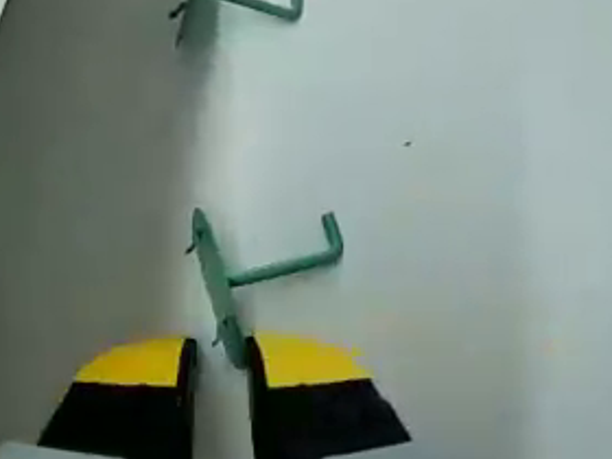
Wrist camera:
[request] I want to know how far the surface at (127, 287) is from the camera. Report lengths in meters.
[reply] 0.131 m
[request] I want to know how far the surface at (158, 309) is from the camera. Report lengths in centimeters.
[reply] 13.1 cm
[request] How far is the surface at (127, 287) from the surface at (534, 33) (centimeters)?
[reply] 18.7 cm
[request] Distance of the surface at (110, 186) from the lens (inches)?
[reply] 5.3 in
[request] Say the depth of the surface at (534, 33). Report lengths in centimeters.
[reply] 17.1 cm
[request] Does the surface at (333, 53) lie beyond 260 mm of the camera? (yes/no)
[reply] no
